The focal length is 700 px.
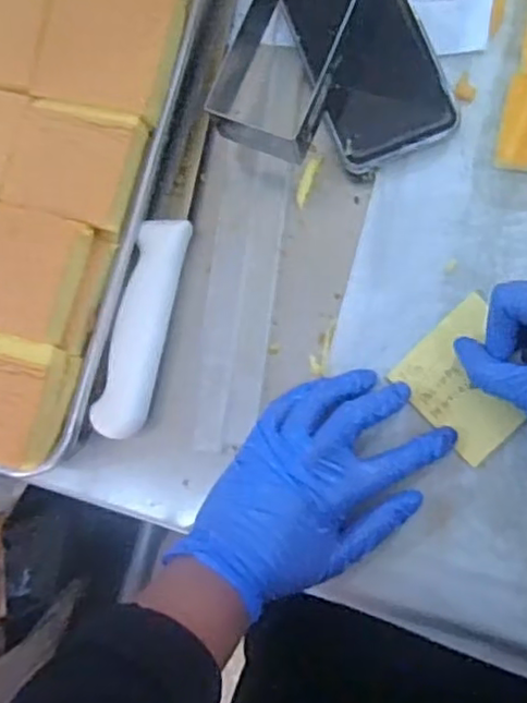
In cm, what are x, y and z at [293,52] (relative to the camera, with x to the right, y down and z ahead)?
(2.0, -19.5, 44.9)

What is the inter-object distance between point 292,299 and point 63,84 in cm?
19.4

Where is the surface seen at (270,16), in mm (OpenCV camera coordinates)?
(5, -217, 446)

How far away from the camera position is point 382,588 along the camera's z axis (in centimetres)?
42.7

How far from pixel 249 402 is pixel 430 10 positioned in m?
0.281

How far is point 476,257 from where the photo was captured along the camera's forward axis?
42.5 centimetres

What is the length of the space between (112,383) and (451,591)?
24.2 centimetres

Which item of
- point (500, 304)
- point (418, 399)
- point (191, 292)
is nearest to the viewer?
point (500, 304)

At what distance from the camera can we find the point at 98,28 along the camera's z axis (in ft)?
1.421

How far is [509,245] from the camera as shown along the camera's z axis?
42.4 centimetres

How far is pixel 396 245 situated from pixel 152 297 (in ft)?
0.517

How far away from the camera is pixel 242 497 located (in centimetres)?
40.2

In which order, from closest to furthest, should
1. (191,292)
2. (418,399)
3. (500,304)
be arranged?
(500,304) < (418,399) < (191,292)

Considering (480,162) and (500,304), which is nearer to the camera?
(500,304)

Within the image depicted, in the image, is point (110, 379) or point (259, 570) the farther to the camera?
point (110, 379)

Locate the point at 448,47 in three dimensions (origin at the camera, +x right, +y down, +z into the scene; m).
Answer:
(0.117, -0.193, 0.431)

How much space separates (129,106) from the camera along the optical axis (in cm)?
42.1

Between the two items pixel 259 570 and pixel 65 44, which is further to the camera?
pixel 65 44

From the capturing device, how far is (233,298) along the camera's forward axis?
0.460 m

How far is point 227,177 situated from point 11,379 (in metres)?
0.184

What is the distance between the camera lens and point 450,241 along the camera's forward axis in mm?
428

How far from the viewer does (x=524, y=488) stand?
0.404m

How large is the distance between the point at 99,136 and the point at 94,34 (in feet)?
0.227
